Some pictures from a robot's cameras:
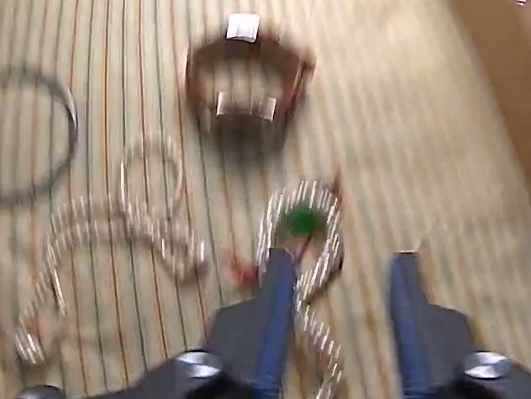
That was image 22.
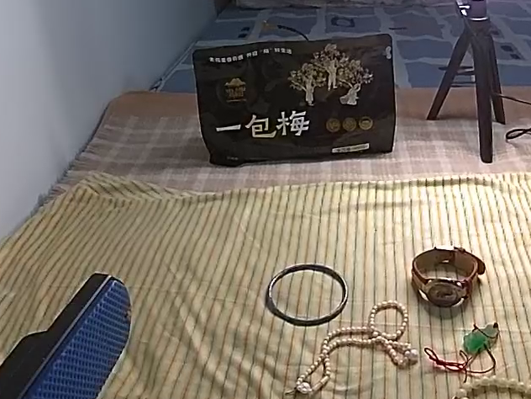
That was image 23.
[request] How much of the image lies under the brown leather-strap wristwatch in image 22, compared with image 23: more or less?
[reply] more
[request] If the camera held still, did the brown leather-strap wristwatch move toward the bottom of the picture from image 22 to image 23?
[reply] yes
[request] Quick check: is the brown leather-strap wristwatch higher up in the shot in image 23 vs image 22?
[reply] no
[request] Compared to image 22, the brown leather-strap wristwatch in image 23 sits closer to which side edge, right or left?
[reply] right
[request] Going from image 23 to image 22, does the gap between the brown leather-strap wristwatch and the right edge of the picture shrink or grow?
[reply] grow
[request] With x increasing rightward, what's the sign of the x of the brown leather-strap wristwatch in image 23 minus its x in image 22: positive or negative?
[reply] positive
